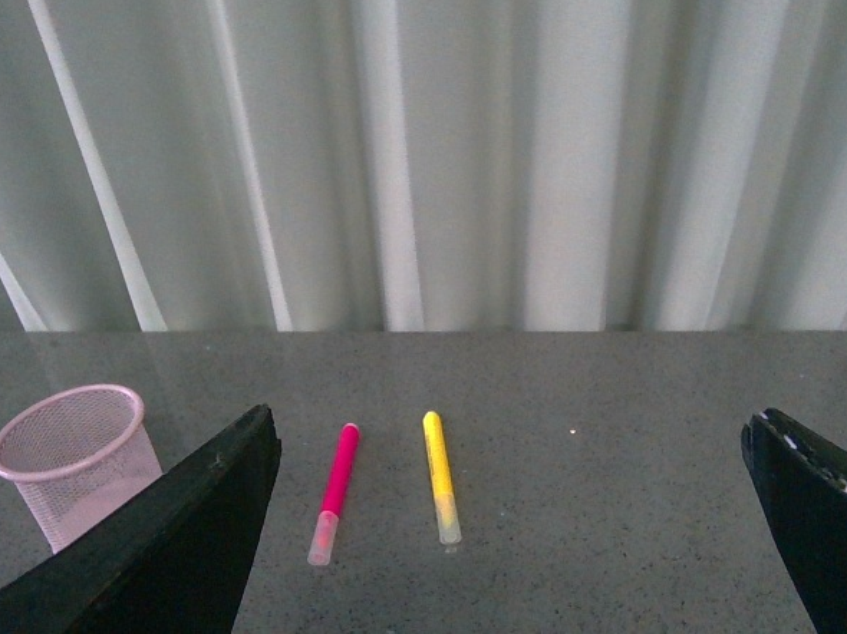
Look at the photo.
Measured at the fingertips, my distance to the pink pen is 37.1 centimetres.
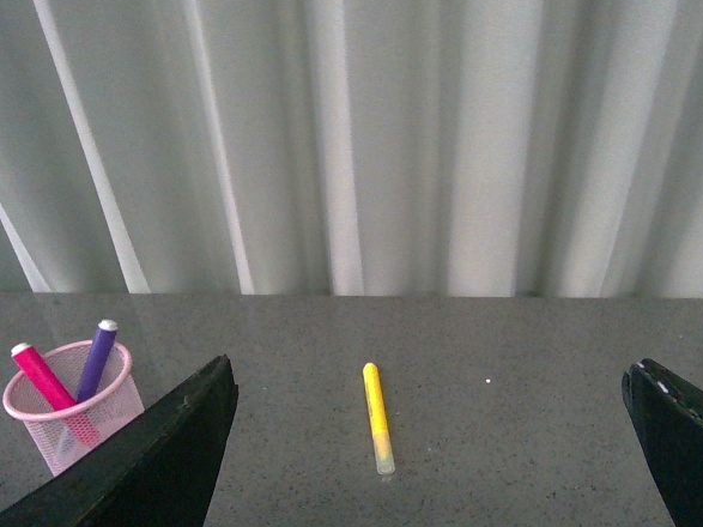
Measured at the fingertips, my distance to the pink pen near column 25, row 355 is 41.3 centimetres.
